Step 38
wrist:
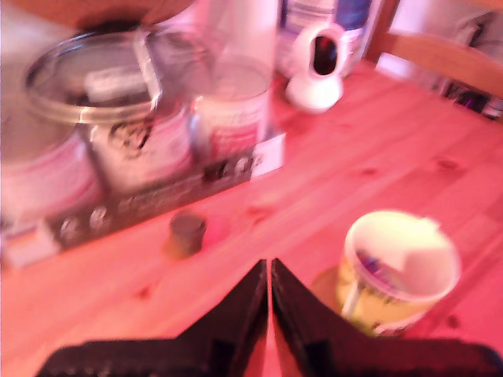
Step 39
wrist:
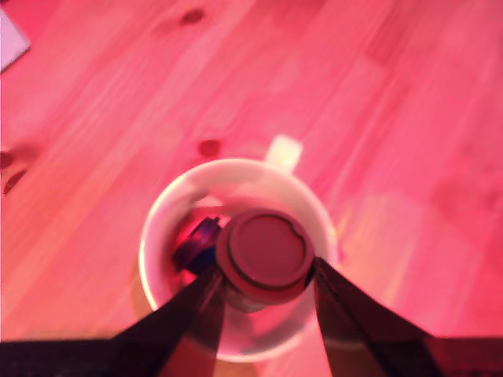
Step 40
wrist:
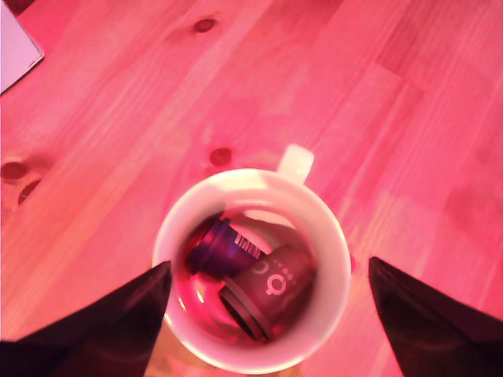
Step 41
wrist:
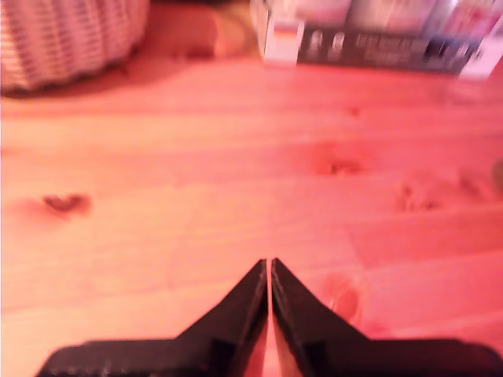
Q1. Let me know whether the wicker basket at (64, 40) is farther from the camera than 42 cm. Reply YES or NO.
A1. NO

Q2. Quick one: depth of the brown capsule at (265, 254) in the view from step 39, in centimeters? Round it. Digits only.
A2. 11

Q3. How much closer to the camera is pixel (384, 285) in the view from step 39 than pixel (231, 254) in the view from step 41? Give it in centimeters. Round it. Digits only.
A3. 3

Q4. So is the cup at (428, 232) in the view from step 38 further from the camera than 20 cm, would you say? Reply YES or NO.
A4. YES

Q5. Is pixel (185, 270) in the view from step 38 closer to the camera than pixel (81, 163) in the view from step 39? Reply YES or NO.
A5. NO

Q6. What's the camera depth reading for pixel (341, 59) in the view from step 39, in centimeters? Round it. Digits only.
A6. 27

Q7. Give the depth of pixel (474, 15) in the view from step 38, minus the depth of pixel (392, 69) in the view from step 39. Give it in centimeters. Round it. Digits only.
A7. 84

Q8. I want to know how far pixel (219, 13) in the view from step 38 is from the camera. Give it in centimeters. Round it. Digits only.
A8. 55

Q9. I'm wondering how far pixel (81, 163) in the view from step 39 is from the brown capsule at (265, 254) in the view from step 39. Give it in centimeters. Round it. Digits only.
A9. 16

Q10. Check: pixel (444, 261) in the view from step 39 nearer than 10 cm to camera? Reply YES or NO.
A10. NO

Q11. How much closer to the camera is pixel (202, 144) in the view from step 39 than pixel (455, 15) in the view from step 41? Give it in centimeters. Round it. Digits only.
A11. 17

